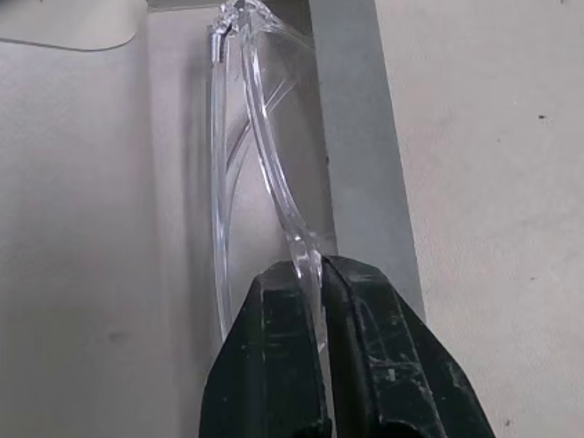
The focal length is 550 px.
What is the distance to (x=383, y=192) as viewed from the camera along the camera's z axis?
0.107m

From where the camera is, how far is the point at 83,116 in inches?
5.32

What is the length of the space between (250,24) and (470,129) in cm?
5.8

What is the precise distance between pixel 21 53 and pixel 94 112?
0.026 meters

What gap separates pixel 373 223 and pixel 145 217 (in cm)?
5.1

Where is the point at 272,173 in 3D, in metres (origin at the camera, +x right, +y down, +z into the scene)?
(-0.004, -0.010, 0.116)

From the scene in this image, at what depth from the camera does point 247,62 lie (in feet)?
0.394

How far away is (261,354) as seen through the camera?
70 mm

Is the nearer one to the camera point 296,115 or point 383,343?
point 383,343

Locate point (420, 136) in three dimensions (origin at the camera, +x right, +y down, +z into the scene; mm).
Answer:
(31, -20, 136)

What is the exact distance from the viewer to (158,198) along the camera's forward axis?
122 millimetres

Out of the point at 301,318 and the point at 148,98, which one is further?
the point at 148,98

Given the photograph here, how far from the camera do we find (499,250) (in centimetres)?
12.7

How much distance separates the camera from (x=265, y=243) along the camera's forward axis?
0.377ft

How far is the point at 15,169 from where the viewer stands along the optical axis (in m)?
0.128

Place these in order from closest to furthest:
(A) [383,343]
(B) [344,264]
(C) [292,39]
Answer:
1. (A) [383,343]
2. (B) [344,264]
3. (C) [292,39]

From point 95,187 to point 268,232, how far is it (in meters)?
0.045
